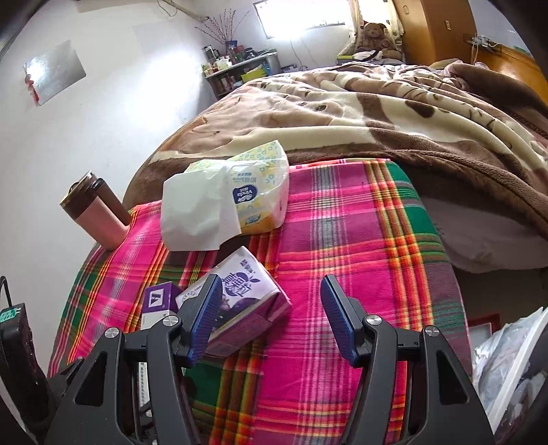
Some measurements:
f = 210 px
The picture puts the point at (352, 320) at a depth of 7.8 centimetres.
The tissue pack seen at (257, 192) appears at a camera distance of 18.5 centimetres.
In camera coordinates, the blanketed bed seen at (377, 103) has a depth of 44.2 centimetres.
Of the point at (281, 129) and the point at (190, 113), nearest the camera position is the point at (281, 129).
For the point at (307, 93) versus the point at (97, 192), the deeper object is the point at (307, 93).
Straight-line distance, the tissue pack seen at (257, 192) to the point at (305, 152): 25.0 centimetres.
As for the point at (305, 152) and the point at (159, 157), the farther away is the point at (159, 157).
